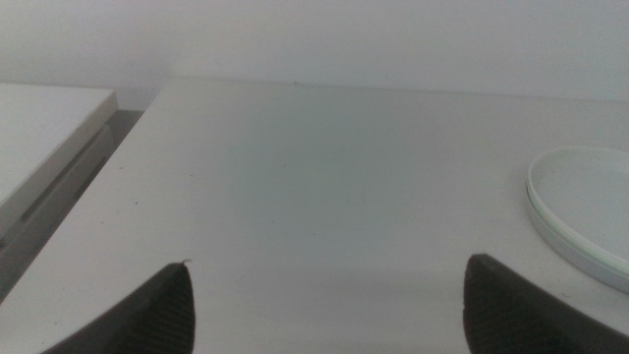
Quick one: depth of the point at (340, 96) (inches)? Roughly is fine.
I'd estimate 23in.

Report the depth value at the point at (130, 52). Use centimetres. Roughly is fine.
Close to 59cm.

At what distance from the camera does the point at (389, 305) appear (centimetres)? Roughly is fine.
Around 30cm.

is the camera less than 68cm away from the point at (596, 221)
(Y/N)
Y.

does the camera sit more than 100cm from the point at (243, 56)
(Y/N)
N.

